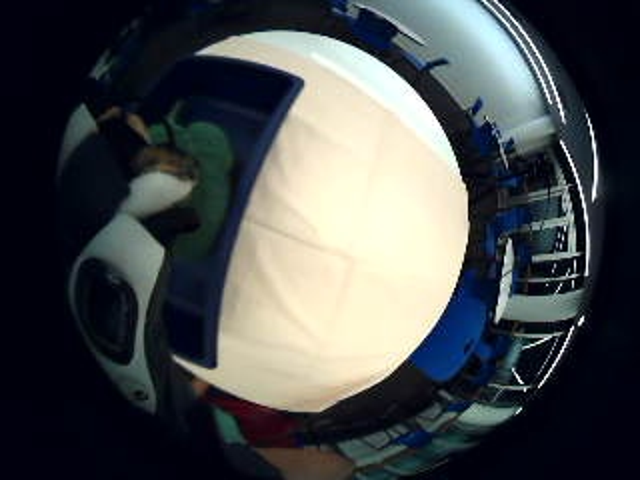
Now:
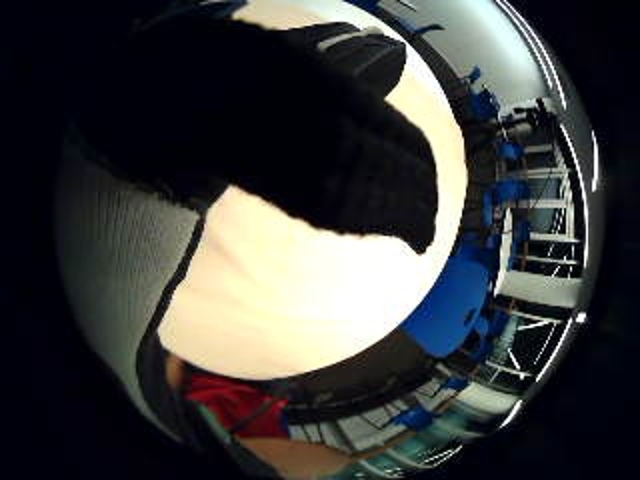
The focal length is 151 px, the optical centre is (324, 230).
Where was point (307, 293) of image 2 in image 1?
[344, 342]
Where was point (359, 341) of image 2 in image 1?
[376, 372]
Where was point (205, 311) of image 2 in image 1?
[267, 359]
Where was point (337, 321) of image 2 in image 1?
[362, 359]
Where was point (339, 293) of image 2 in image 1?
[365, 340]
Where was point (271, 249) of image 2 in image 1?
[324, 316]
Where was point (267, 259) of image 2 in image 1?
[321, 323]
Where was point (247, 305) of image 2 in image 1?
[302, 353]
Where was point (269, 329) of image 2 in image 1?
[314, 368]
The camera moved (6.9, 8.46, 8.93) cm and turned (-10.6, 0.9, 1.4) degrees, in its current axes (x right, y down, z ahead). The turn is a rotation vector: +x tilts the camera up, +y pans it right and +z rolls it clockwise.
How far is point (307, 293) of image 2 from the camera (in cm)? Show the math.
Same point in image 1: (344, 342)
Lens distortion: too large to triangulate
Depth ≈ 21.5 cm
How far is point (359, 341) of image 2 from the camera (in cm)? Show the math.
Same point in image 1: (376, 372)
Lens distortion: too large to triangulate
Depth ≈ 26.7 cm
